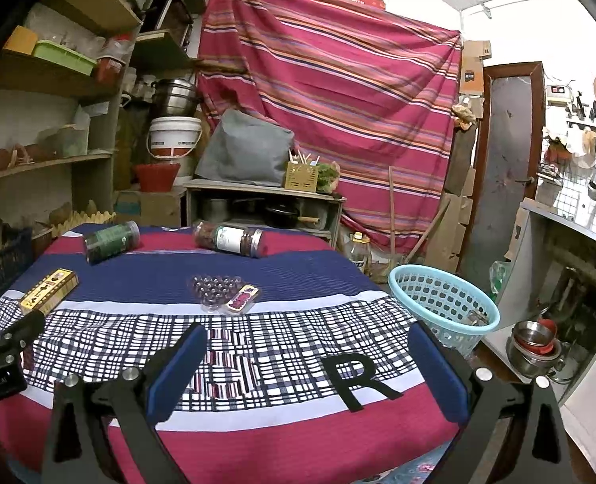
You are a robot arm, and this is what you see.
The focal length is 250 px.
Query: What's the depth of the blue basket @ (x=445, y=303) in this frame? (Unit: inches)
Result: 19.8 inches.
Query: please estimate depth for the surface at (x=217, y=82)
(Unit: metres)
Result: 1.214 metres.
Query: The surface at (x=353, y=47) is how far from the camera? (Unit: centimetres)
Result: 121.9 centimetres.
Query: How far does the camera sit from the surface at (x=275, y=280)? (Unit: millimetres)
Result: 414 millimetres.
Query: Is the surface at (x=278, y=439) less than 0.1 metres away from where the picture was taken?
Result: No.
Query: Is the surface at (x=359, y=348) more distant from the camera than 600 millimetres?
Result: No.
